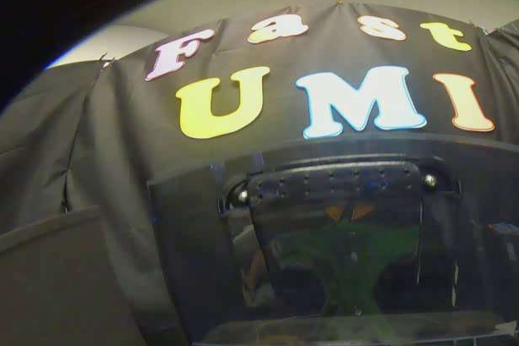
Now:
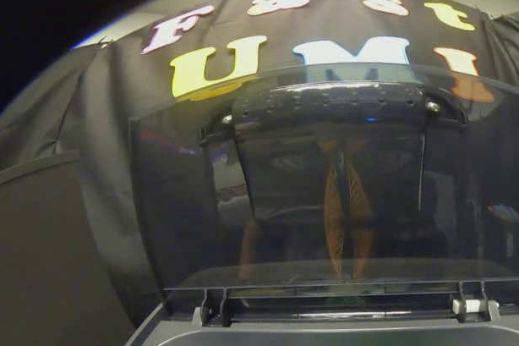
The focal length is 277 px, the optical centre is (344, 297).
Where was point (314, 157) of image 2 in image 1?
[324, 231]
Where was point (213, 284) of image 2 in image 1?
[237, 341]
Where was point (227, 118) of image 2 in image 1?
[243, 195]
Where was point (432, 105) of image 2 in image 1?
[429, 179]
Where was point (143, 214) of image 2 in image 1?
[168, 274]
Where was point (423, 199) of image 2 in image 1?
[422, 265]
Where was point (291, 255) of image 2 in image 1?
[307, 316]
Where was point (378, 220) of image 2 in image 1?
[382, 285]
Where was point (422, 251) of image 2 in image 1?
[422, 309]
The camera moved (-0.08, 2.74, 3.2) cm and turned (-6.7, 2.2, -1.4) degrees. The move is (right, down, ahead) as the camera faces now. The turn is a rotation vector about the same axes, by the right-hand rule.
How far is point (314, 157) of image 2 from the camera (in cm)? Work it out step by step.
Match in image 1: (324, 231)
Lens distortion: too large to triangulate
Depth by eye ≈ 16.6 cm
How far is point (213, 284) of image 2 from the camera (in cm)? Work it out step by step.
Match in image 1: (237, 341)
Lens distortion: too large to triangulate
Depth by eye ≈ 22.5 cm
